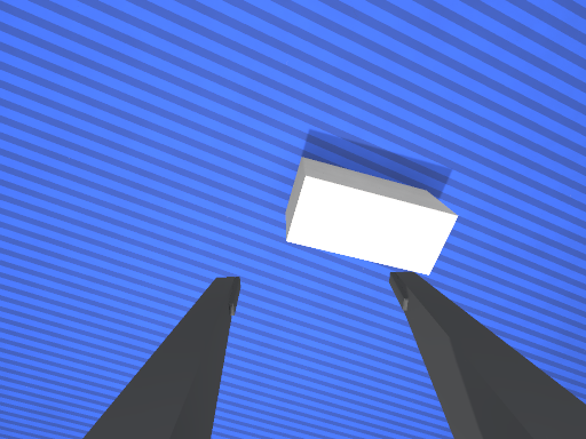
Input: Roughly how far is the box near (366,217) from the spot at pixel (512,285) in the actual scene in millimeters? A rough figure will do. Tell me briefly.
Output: Somewhere around 310 mm.
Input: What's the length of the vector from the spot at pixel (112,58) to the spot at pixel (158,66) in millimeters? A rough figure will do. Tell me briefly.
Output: roughly 51 mm
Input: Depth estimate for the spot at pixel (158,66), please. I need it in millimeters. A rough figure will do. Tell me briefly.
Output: I'd estimate 397 mm.
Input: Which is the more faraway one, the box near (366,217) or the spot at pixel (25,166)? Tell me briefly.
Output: The spot at pixel (25,166) is farther.
